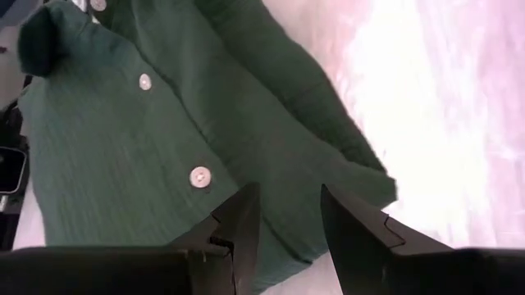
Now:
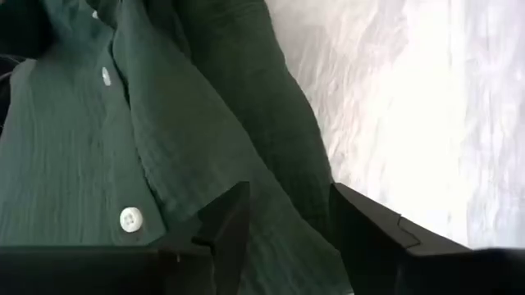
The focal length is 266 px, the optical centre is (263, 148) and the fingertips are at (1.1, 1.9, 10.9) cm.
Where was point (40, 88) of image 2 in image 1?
[61, 104]
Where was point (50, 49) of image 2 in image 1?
[60, 67]
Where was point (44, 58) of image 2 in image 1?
[57, 76]
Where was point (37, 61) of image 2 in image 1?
[49, 79]
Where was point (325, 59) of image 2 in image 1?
[317, 25]
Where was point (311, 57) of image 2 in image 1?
[305, 25]
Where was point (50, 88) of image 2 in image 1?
[73, 102]
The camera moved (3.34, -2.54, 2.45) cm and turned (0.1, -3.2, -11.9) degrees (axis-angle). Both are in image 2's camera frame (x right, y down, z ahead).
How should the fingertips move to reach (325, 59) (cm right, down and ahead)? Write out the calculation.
Same point in image 1: (317, 25)
Lens distortion: small
With the camera's turn undone = (317, 25) rotated by (-0.1, 3.2, 11.9) degrees = (357, 39)
Shift in x = 357 - 325 = 32 px
Pixels from centre = 357 - 263 = 94 px
Depth = (focal length * move right - pixels from centre * move ahead) / shift = (266 * 3.34 - 94 * 2.45) / 32 = (888.44 - 230.3) / 32 = 658.14 / 32 = 20.6 cm
Right of the camera = (x - centre x) * depth / focal length = (325 - 263) * 20.6 / 266 = 4.8 cm
Down from the camera = (y - centre y) * depth / focal length = (59 - 148) * 20.6 / 266 = -6.9 cm
From the fingertips = (right, down, depth) - fingertips = (4.8, -6.9, 20.6) - (1.1, 1.9, 10.9) = (3.7, -8.8, 9.7) cm
Between the fingers? no
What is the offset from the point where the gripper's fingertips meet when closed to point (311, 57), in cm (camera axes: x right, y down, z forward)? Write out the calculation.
Same point in image 1: (305, 25)
Lens distortion: small
With the camera's turn undone = (305, 25) rotated by (-0.1, 3.2, 11.9) degrees = (345, 37)
Shift in x = 345 - 311 = 34 px
Pixels from centre = 345 - 263 = 82 px
Depth = (focal length * move right - pixels from centre * move ahead) / shift = (266 * 3.34 - 82 * 2.45) / 34 = (888.44 - 200.9) / 34 = 687.54 / 34 = 20.2 cm
Right of the camera = (x - centre x) * depth / focal length = (311 - 263) * 20.2 / 266 = 3.6 cm
Down from the camera = (y - centre y) * depth / focal length = (57 - 148) * 20.2 / 266 = -6.9 cm
From the fingertips = (right, down, depth) - fingertips = (3.6, -6.9, 20.2) - (1.1, 1.9, 10.9) = (2.5, -8.8, 9.3) cm
Between the fingers? no
